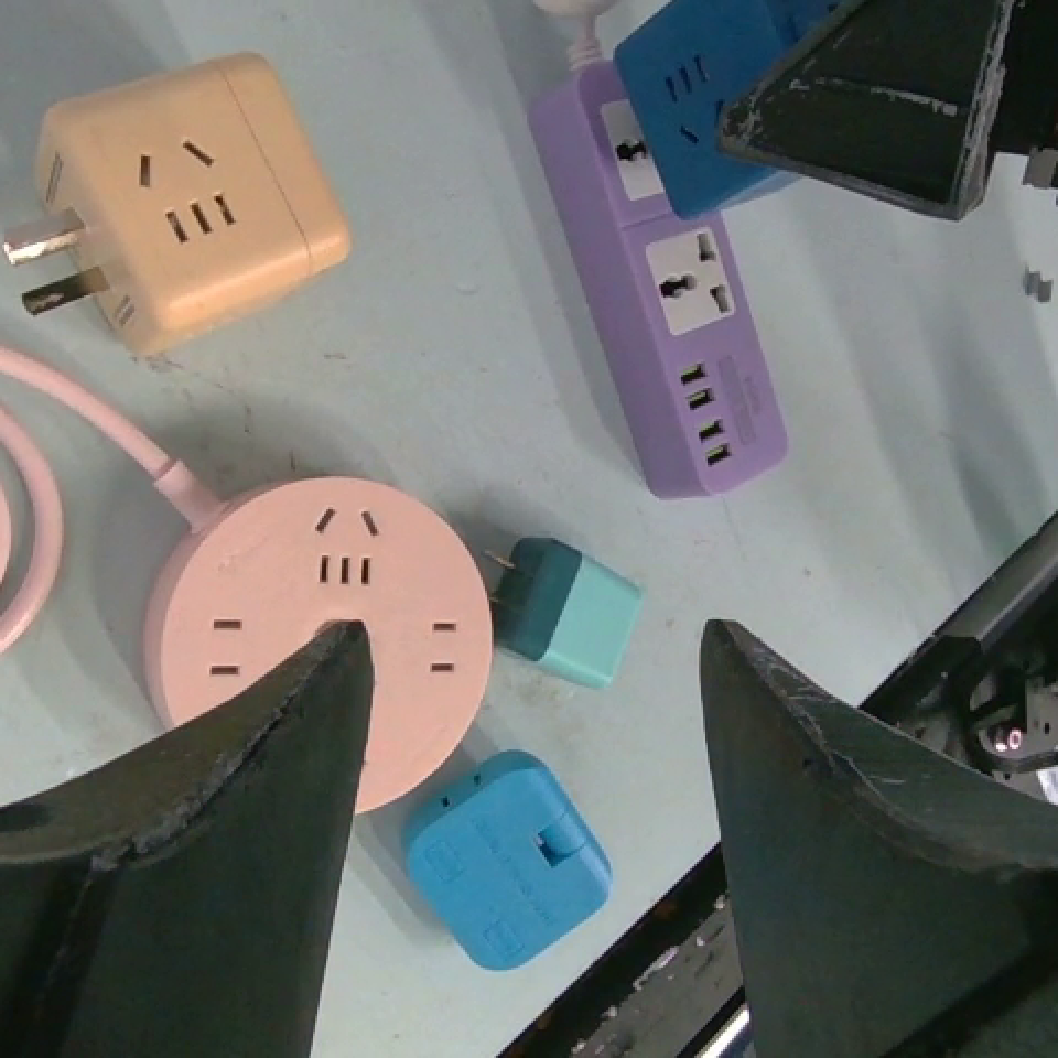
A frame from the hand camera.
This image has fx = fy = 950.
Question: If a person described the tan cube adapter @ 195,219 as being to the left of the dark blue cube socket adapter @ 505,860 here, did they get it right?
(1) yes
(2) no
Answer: (1) yes

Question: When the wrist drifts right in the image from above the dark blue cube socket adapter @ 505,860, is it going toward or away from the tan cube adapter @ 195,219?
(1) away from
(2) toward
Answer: (1) away from

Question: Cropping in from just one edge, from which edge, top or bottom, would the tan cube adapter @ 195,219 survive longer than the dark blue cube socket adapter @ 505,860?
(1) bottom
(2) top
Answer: (1) bottom

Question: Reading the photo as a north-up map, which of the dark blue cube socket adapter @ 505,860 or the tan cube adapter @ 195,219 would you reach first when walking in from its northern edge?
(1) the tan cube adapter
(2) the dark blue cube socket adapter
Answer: (1) the tan cube adapter

